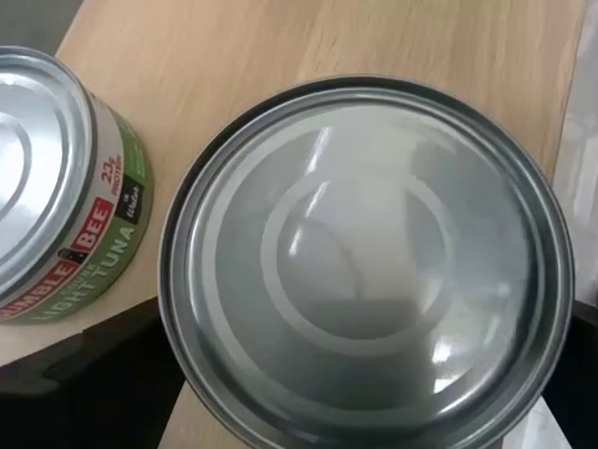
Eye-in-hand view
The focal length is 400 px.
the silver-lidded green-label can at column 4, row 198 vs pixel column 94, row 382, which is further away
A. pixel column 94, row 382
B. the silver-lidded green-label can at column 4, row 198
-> B.
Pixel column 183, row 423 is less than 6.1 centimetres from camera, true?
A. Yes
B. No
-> B.
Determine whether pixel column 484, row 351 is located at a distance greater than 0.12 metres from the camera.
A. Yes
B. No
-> B.
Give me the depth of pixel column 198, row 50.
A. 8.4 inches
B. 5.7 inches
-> B.
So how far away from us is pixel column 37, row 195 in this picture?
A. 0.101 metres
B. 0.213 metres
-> A.
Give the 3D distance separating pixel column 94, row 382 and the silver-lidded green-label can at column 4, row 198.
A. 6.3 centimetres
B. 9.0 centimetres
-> A.
